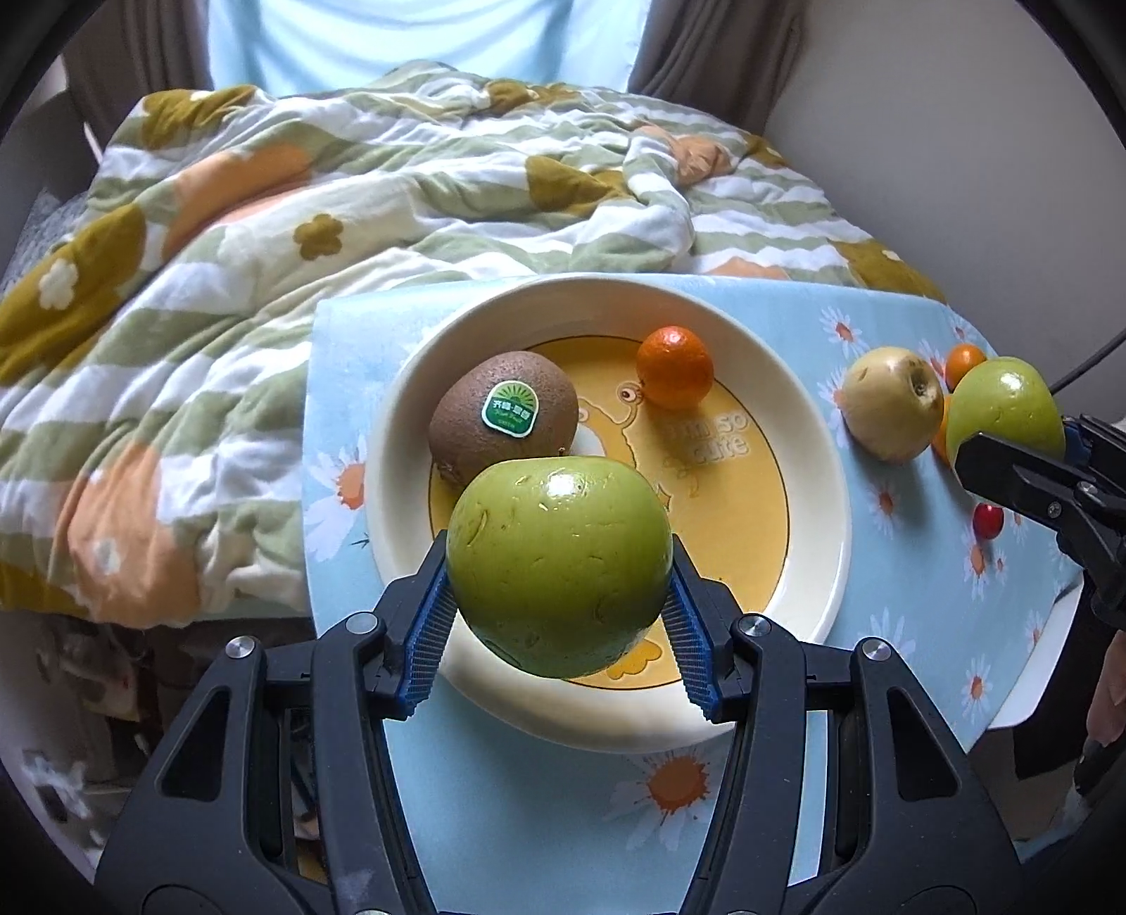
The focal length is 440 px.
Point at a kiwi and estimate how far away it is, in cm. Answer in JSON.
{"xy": [504, 416], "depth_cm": 14.4}
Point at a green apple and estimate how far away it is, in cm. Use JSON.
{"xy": [560, 564], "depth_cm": 7.6}
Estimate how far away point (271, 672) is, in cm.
6.1
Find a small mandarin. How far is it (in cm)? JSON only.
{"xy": [674, 367], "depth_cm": 17.6}
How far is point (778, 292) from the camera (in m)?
0.282
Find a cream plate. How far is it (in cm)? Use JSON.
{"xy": [810, 451], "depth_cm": 18.1}
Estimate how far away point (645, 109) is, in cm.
87.8
